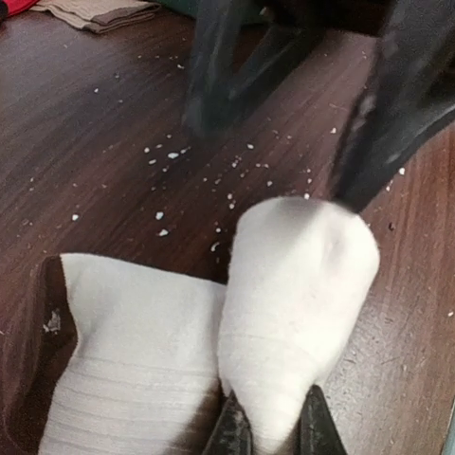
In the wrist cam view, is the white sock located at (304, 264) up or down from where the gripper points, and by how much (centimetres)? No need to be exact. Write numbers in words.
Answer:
up: four centimetres
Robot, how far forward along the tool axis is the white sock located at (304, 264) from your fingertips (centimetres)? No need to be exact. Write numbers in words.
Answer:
two centimetres
